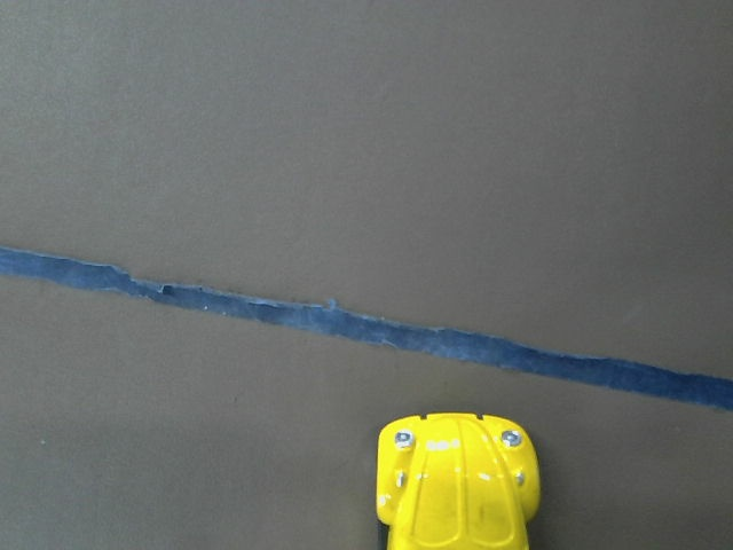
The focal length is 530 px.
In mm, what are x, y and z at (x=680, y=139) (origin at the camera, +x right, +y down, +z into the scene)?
(103, -45, 174)

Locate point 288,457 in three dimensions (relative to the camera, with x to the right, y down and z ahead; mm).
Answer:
(-26, 59, 174)

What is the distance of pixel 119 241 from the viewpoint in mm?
175

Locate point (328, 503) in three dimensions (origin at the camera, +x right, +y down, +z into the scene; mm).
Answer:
(-13, 74, 174)

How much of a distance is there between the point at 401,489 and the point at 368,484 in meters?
0.023

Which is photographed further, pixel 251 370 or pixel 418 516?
pixel 251 370

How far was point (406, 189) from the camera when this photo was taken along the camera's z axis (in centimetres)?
17.4

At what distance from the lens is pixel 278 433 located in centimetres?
17.4

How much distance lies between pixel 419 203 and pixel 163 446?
116 mm

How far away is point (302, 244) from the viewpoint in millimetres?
175

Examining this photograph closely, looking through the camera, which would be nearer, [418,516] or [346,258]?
[418,516]

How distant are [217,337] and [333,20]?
0.364 feet

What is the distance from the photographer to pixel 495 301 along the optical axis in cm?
17.4

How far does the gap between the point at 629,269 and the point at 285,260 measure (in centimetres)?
11.2

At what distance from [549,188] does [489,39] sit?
53mm

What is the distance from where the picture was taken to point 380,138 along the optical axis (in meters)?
0.175

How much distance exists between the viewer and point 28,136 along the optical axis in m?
0.176

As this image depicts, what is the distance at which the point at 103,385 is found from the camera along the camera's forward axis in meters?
0.175

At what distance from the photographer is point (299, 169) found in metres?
0.175

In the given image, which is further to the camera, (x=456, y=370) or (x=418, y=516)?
(x=456, y=370)

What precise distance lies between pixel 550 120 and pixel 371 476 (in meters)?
0.130
